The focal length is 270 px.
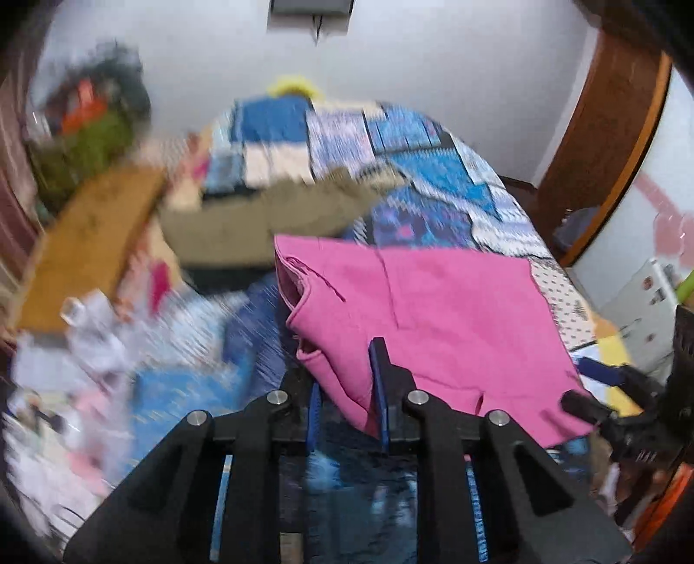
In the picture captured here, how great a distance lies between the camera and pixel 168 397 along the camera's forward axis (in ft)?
0.71

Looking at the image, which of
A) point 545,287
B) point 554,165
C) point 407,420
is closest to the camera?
point 407,420

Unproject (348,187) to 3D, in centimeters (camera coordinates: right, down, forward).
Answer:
(-0.1, -16.1, 44.6)

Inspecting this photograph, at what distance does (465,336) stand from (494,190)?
51.0 cm

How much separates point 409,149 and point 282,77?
100.7cm

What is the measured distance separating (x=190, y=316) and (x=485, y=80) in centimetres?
195.9

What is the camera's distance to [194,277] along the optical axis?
0.33m

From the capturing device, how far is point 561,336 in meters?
0.34

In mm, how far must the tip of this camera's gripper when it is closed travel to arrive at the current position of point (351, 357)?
32

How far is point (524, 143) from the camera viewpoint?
161.8 cm

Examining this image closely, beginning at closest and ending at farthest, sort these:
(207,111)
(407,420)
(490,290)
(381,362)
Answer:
(407,420), (381,362), (490,290), (207,111)

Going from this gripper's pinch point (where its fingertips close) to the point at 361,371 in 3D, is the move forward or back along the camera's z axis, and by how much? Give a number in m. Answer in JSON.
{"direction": "back", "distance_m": 0.034}

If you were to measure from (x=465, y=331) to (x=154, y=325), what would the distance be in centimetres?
34.8

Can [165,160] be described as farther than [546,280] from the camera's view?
Yes

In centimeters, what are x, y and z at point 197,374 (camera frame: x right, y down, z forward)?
(-16.3, 10.2, 24.2)

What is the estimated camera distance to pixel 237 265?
0.35 meters

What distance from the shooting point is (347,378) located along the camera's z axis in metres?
0.10

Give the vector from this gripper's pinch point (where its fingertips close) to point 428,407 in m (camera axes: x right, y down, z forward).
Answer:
(0.025, 0.005, -0.057)

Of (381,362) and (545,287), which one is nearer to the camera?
(381,362)

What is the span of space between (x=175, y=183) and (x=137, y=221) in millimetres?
241

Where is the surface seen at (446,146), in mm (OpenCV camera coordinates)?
(270, -364, 633)

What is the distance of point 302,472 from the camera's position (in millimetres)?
133

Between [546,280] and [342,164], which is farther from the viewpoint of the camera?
[342,164]

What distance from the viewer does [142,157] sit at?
24.80 inches

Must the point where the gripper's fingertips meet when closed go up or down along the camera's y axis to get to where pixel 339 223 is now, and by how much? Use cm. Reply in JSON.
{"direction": "up", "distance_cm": 11.6}

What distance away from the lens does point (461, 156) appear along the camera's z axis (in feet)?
2.03

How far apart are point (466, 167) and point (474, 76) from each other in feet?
4.11
